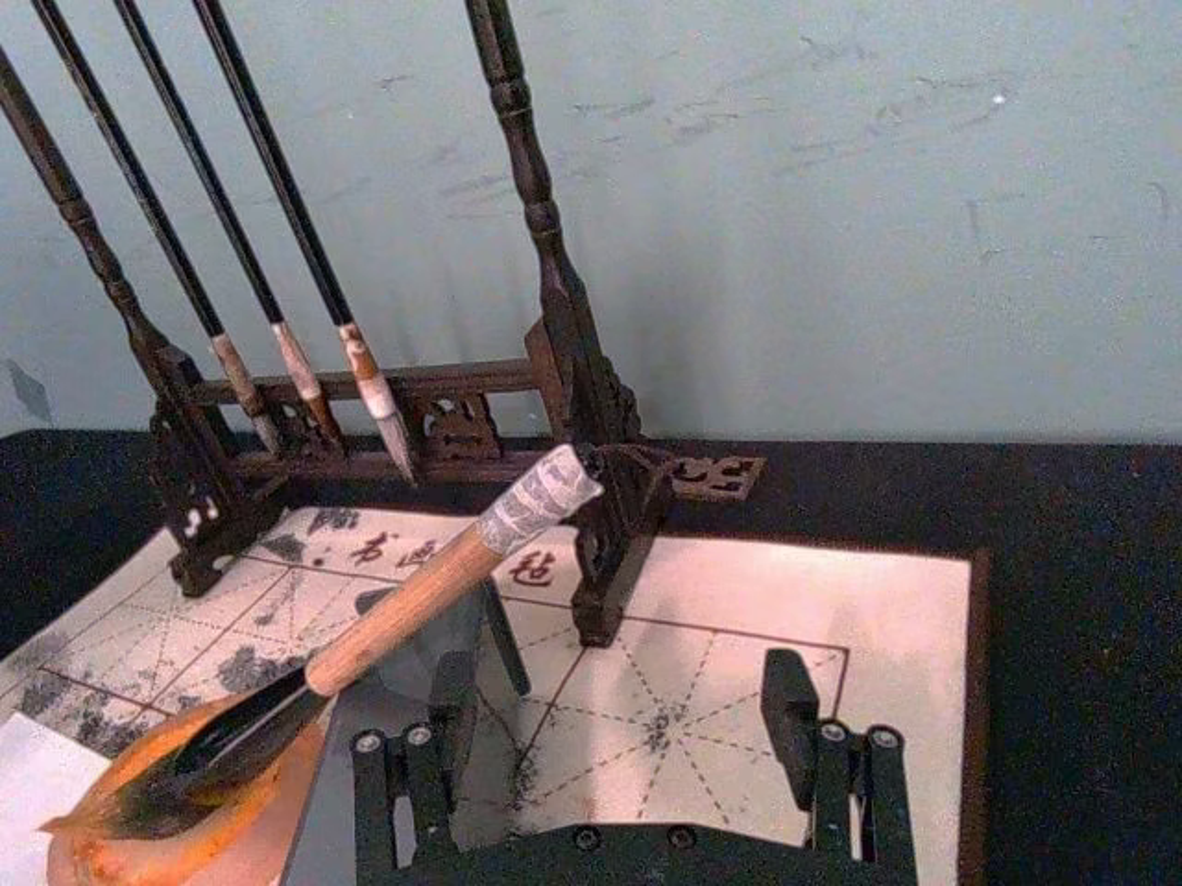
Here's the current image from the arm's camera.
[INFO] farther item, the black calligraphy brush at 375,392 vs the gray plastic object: the black calligraphy brush
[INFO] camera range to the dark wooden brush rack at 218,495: 41.8 centimeters
